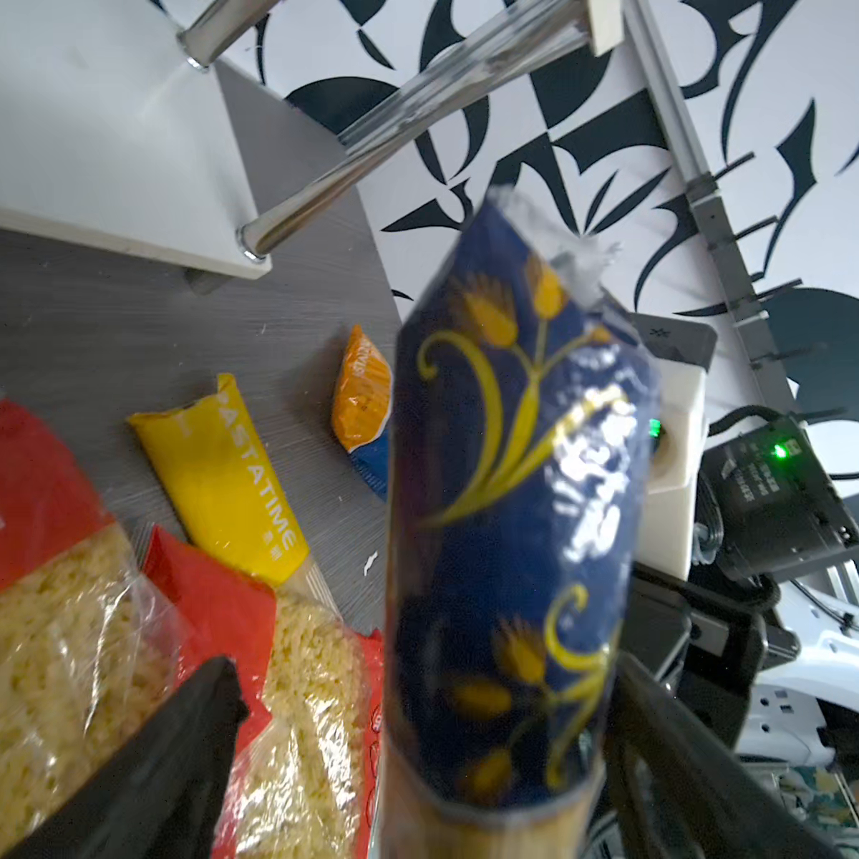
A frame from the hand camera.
How far do the fingertips need to slide left or right to match up with the red spaghetti pack @ <303, 777>? Tell me briefly.
Answer: Looks like 67mm left.
What advance is still needed to bring the fingertips level with the red spaghetti pack @ <303, 777>? Tell me briefly.
Answer: 110mm more.
In the wrist-mounted camera's picture, how far above or below the tool's aim does the red spaghetti pack @ <303, 777> appear? Answer in a sentence.
Answer: I'd say 240mm down.
